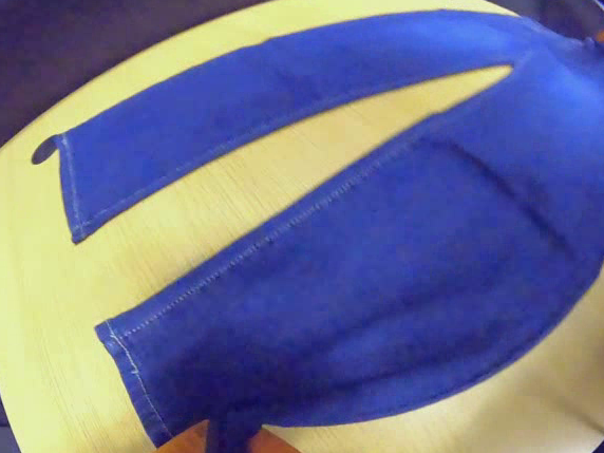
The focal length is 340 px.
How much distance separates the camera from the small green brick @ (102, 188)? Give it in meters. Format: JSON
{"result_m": null}
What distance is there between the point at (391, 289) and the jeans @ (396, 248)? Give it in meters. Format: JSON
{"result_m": 0.028}
